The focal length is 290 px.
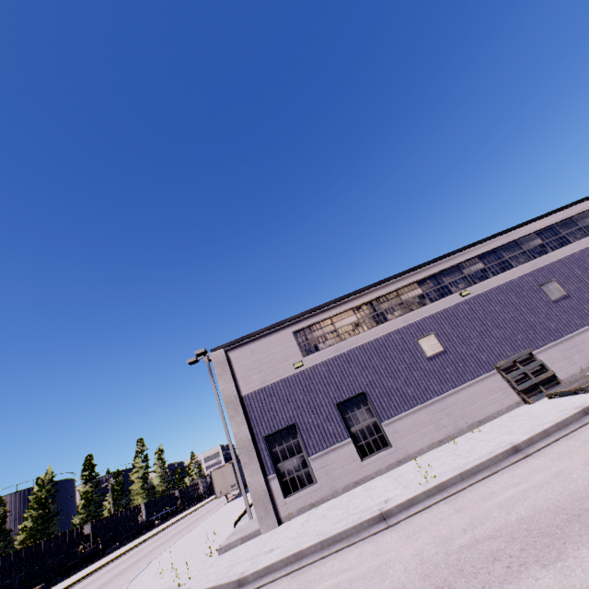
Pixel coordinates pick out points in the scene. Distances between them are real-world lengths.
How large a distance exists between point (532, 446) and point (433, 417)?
490 centimetres

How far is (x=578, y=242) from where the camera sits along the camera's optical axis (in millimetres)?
16391

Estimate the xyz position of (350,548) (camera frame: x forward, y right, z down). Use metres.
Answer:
(7.28, 1.38, 6.29)

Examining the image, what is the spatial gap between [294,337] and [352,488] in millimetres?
6873

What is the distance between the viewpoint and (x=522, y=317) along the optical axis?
14.7 metres

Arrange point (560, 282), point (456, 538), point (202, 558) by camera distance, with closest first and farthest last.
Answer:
point (456, 538)
point (202, 558)
point (560, 282)

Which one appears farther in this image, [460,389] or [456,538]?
[460,389]

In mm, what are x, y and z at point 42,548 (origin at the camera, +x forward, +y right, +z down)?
(30203, -25814, 26097)

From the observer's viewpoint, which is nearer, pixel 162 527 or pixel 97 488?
pixel 162 527

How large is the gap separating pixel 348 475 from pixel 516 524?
8.01 m

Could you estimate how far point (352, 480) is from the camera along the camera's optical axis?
477 inches

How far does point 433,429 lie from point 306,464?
18.8 ft

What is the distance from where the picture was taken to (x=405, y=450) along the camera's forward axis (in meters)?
12.5

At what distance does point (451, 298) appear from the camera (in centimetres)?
1537

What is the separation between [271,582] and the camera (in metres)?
7.43

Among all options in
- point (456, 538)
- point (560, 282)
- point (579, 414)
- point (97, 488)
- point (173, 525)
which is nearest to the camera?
point (456, 538)

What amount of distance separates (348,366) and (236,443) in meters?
6.05

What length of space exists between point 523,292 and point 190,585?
18.8 m

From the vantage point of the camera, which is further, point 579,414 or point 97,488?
point 97,488

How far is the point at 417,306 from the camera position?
15.5 meters

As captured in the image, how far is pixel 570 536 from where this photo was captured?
4309mm

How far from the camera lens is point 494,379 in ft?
44.3

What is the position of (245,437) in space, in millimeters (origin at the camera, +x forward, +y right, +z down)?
(12875, -2153, 6256)
